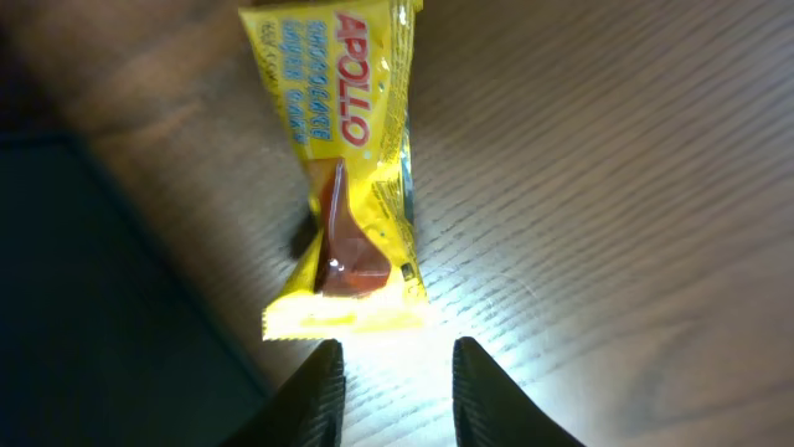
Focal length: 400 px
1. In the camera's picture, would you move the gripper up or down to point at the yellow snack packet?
Up in the wrist-cam view.
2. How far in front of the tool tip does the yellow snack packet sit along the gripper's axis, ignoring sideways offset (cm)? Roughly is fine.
About 4 centimetres.
